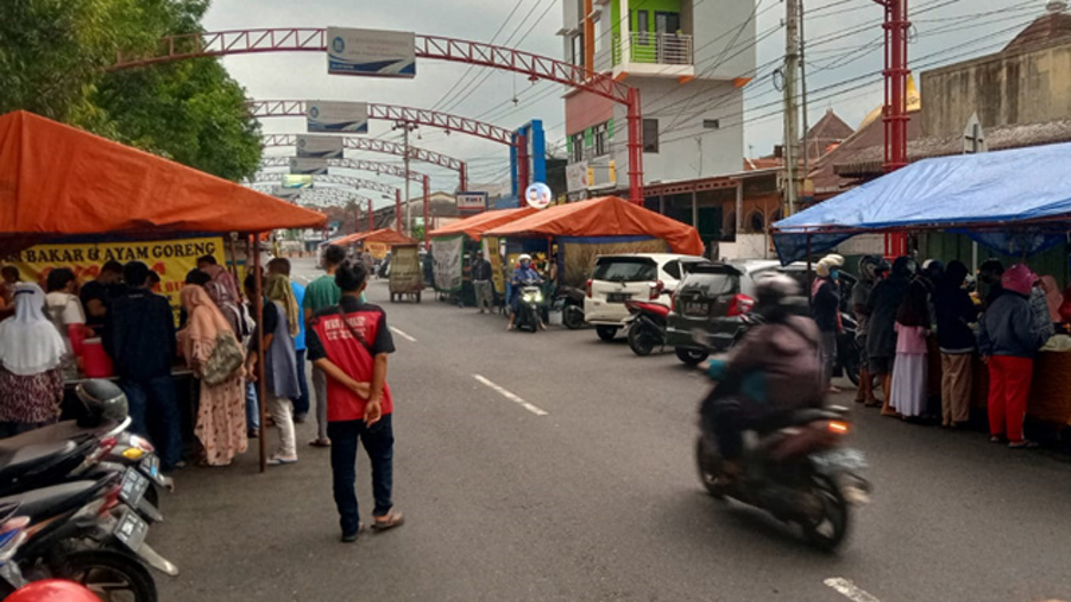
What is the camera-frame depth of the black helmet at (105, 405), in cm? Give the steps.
Edges: (77, 398), (127, 398)
True size across the line of sight ≈ 29.6 cm
Size in pixels = 127 - 77 = 50 px
Focal length ≈ 830 px
Distance from the camera = focal length × true size / size in pixels = 830 × 29.6 / 50 = 491.4 cm
